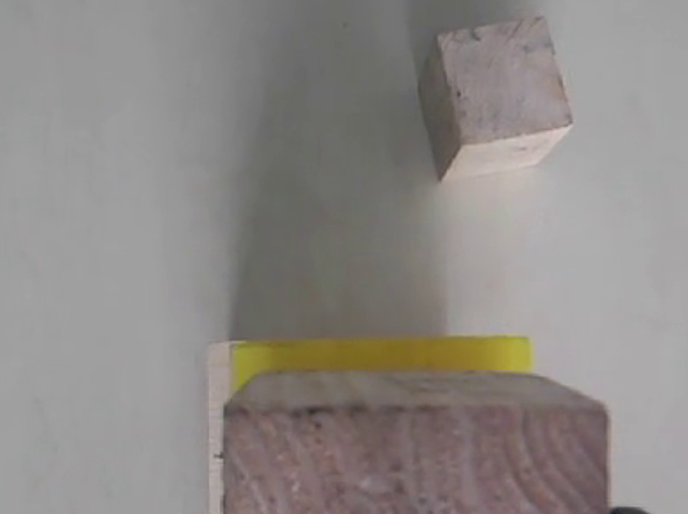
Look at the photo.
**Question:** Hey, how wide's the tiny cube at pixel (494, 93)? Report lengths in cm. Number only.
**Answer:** 5.1

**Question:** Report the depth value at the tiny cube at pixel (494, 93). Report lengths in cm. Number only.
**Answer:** 29.0

